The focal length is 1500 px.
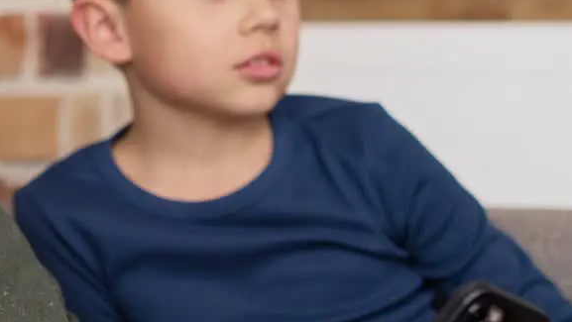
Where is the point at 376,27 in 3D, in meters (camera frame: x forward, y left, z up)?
(2.42, -0.14, 0.21)

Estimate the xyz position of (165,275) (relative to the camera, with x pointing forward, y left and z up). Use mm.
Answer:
(1544, 125, -119)

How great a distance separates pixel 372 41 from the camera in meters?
2.41

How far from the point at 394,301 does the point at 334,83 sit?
91 cm

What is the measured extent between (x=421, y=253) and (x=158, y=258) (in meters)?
0.28

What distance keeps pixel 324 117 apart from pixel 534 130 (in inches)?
29.0

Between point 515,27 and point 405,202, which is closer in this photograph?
point 405,202

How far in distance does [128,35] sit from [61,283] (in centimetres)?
29

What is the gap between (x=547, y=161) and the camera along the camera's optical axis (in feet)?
7.63

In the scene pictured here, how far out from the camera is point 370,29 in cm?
242

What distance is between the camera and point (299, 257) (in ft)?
5.15

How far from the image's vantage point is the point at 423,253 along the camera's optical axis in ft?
5.20

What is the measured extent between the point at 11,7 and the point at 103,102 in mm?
251

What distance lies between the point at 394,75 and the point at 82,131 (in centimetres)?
57

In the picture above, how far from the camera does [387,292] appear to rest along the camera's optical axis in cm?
157

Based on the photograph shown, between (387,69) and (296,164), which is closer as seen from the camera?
(296,164)

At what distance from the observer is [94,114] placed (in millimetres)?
2104

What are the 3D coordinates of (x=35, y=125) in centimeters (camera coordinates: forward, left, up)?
(197, 33, 5)

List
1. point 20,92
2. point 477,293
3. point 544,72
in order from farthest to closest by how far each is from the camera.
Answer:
point 544,72 → point 20,92 → point 477,293

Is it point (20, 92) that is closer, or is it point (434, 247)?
point (434, 247)

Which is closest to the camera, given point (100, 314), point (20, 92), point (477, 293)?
point (477, 293)

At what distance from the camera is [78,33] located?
1684mm

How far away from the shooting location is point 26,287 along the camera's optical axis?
1.20 metres
